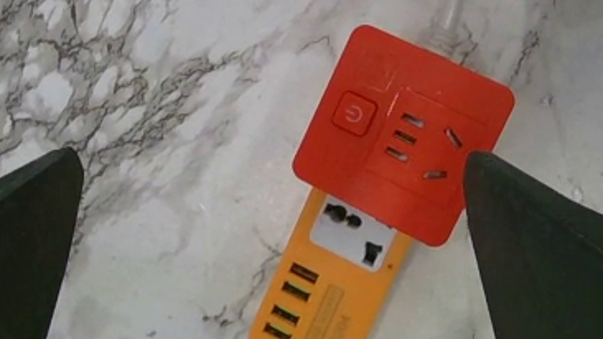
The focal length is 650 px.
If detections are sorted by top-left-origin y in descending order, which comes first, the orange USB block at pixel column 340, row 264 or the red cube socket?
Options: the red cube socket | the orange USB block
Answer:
the orange USB block
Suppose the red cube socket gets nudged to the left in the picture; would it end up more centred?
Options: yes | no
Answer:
yes
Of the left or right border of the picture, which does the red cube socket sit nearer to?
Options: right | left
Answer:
right
